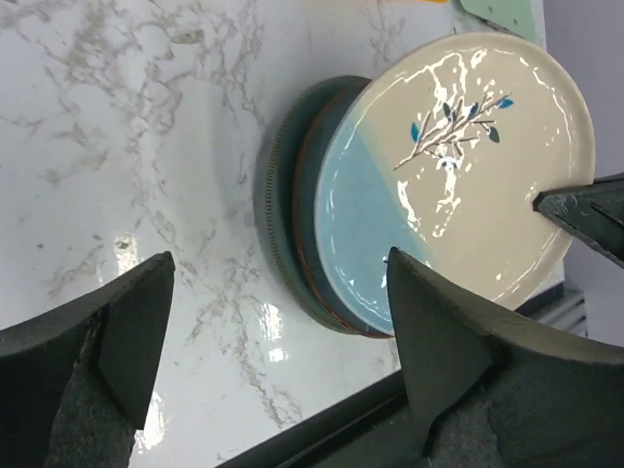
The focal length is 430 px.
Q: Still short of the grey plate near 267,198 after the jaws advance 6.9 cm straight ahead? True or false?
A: true
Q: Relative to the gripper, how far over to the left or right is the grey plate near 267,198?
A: 1.0 cm left
